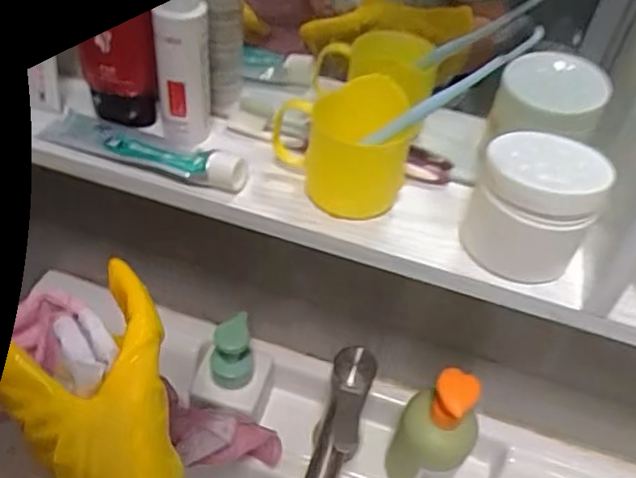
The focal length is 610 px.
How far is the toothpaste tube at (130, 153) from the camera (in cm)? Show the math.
Opposite edges: (48, 123), (247, 179)
True size ≈ 15.4 cm
Size in the image = √((247 − 48)² + (179 − 123)²) = 207 px
Distance = focal length × true size ÷ size in the image = 610 × 15.4 ÷ 207 = 45.4 cm
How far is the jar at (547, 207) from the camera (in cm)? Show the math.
Opposite edges: (560, 136), (510, 281)
True size ≈ 10.2 cm
Size in the image = √((560 − 510)² + (281 − 136)²) = 153 px
Distance = focal length × true size ÷ size in the image = 610 × 10.2 ÷ 153 = 40.7 cm
